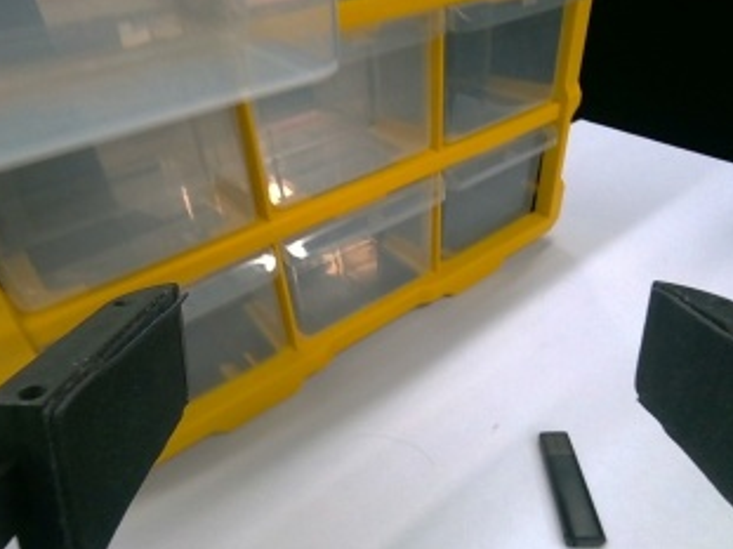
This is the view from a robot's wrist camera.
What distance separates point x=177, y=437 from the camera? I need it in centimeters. Its depth is about 27.9 centimetres.
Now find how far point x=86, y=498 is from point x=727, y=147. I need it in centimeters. ~114.5 centimetres
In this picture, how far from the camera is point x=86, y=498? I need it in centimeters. Maybe 6.4 centimetres.
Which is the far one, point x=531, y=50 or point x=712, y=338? I think point x=531, y=50.
